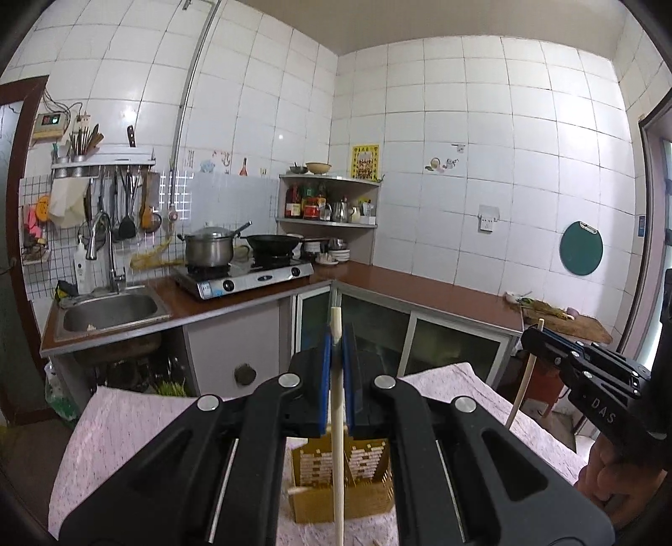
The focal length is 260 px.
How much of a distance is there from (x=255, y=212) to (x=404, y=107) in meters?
1.366

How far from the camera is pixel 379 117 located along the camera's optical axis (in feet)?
5.874

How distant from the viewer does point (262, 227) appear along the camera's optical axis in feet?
5.798

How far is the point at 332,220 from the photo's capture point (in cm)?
183.0

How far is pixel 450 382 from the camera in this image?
627 mm

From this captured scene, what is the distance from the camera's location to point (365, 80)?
1789 mm

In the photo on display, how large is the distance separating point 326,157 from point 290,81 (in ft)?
2.477

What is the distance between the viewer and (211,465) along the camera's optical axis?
48 millimetres

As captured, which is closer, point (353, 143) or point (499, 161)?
point (499, 161)

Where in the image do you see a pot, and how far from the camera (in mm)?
(209, 252), 1072 mm

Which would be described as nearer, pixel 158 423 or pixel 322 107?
pixel 158 423

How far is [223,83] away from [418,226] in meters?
1.641

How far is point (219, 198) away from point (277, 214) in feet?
1.642

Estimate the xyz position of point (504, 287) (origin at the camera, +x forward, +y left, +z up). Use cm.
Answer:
(143.9, -110.2, -12.7)

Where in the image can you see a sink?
[108, 311]

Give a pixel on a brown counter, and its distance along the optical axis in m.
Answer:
(420, 290), 1.469 m

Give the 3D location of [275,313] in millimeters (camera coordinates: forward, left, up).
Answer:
(1310, 313, -236)

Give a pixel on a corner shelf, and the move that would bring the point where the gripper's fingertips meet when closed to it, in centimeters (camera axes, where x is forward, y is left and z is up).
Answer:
(331, 201), offset (186.4, 3.2, 55.8)

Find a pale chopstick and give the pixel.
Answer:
(337, 461)

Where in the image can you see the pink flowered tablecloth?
(126,424)

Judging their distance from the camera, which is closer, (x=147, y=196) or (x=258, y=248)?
(x=147, y=196)

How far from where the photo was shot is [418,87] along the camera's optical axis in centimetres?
154.1

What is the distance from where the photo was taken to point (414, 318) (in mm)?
1250
